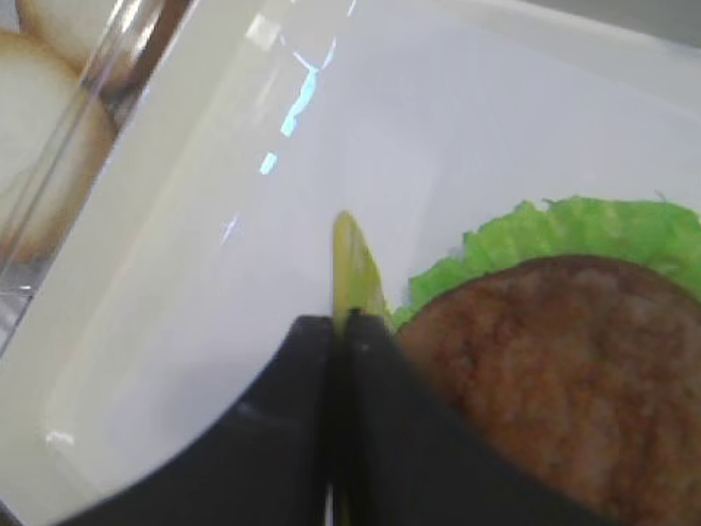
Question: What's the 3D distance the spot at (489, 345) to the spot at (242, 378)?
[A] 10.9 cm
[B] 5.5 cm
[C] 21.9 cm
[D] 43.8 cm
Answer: [A] 10.9 cm

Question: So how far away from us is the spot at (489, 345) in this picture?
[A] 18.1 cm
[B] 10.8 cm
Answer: [A] 18.1 cm

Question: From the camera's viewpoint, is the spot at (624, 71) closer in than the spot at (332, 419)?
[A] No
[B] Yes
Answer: [A] No

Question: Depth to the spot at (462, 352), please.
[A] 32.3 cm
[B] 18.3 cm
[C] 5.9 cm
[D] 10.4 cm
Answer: [B] 18.3 cm

